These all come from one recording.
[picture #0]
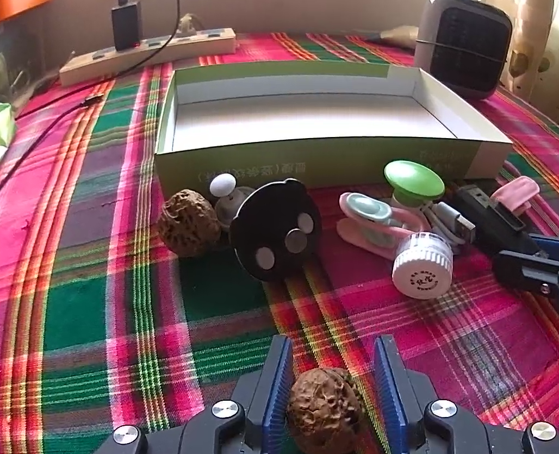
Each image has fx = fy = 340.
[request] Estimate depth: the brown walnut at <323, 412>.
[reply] 8.8 cm
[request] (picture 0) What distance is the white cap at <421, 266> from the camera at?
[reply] 12.8 cm
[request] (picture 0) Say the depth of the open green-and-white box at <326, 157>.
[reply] 17.9 cm
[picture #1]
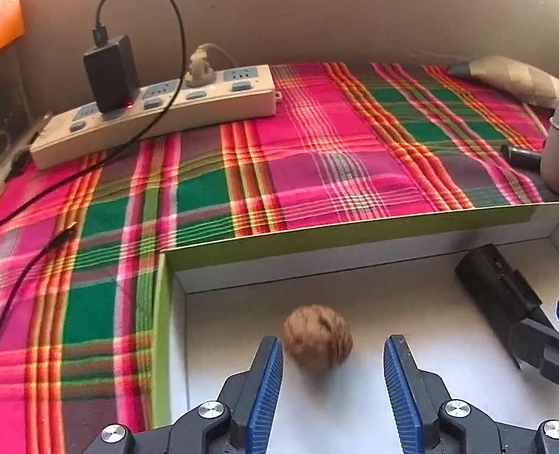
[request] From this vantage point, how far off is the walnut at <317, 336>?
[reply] 12.2 cm
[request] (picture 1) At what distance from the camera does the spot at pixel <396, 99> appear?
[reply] 31.6 cm
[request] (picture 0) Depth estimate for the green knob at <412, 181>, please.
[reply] 15.5 cm
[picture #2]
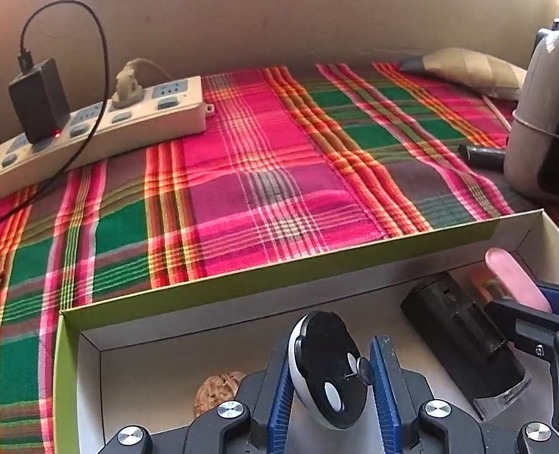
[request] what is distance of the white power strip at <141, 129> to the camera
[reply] 24.5 cm
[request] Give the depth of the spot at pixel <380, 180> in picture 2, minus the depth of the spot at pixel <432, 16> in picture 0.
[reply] -8.3 cm
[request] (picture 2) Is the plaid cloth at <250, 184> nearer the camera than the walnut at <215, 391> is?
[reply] no
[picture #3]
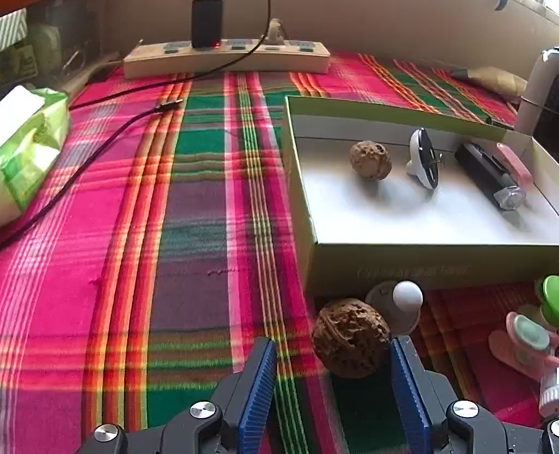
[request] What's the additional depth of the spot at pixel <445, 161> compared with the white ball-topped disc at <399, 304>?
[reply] 13.1 cm
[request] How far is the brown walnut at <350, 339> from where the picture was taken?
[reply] 11.0 cm
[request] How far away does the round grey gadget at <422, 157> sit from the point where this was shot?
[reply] 19.9 cm
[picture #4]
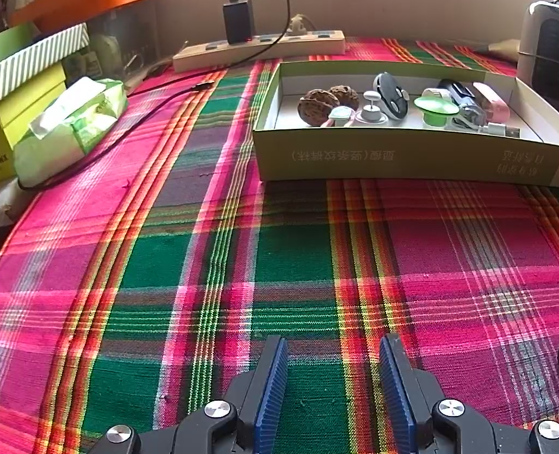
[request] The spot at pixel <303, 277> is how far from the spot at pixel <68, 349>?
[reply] 12.5 cm
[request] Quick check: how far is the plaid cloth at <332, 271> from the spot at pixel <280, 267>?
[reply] 2.4 cm
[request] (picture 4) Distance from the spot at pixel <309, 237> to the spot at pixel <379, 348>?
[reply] 6.8 cm
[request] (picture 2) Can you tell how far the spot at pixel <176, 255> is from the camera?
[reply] 17.2 cm
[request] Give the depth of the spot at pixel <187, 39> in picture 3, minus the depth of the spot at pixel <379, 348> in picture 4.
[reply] 35.8 cm
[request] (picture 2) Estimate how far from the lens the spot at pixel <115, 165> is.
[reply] 24.1 cm
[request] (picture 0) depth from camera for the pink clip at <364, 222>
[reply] 15.2 cm
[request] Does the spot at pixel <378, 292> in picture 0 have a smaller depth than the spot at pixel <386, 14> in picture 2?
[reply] yes
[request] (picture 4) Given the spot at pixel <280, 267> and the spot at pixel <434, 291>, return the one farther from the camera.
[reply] the spot at pixel <280, 267>
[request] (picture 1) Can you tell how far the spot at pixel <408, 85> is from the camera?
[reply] 34.5 cm
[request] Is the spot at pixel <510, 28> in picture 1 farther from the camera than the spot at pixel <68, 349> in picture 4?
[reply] yes
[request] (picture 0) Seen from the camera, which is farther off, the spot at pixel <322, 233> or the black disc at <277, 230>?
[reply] the spot at pixel <322, 233>
